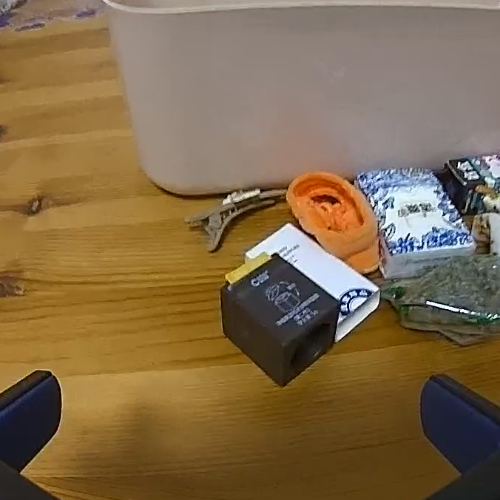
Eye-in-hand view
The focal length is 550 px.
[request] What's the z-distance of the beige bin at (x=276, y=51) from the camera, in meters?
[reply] 0.239m
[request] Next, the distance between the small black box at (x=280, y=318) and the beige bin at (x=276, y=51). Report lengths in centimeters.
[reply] 11.9cm
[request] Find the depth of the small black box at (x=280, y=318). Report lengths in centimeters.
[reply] 21.5cm
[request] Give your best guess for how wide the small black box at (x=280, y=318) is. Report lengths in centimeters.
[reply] 4.8cm
